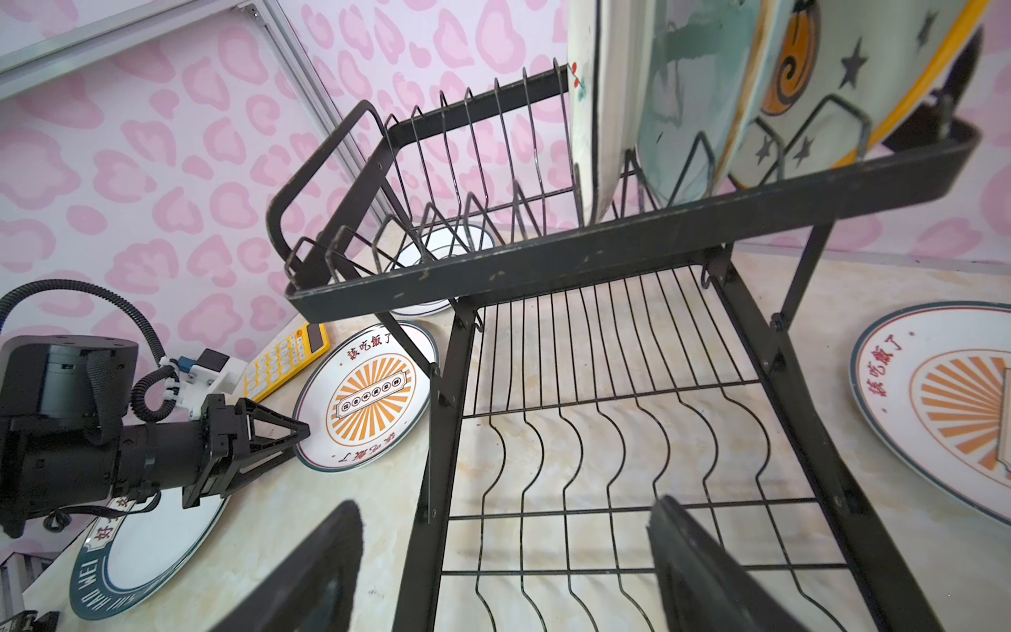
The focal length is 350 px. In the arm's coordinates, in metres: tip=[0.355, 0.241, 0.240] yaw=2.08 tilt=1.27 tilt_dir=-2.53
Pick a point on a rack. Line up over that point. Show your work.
Rack: at (528, 400)
Spot straight below the gripper: (597, 624)
Offset right in the image ≈ -0.038 m
Offset up in the image ≈ 0.172 m
Image right, in the arm's axes = (cos(yaw), sin(yaw)) = (cos(2.08), sin(2.08)) = (-0.487, 0.873)
Image up, in the arm's axes = (-sin(yaw), cos(yaw)) = (-0.873, -0.487)
Move = offset right × image right + offset up × image up = -0.038 × (-0.487, 0.873) + 0.172 × (-0.873, -0.487) = (-0.132, -0.117) m
Target = tip + move = (0.355, 0.241) + (-0.132, -0.117) = (0.223, 0.124) m
Distance to move = √((-0.132)² + (-0.117)²) = 0.176 m
Lined up before the move (within 0.02 m)? 0.176 ≥ 0.02, so no
